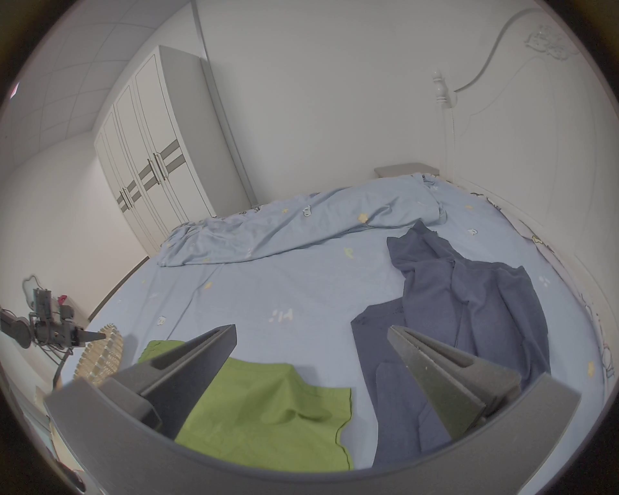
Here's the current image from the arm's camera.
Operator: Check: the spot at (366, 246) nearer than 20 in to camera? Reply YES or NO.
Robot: YES
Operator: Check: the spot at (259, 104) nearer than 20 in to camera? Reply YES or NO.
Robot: NO
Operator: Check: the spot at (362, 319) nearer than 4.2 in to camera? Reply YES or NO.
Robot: NO
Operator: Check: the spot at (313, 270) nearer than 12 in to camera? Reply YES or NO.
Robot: NO
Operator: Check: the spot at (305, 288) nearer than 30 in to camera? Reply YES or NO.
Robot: YES
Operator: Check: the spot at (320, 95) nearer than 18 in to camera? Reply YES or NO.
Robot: NO
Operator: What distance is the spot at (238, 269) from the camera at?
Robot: 19.8 in
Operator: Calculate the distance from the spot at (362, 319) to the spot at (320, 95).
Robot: 57.0 in
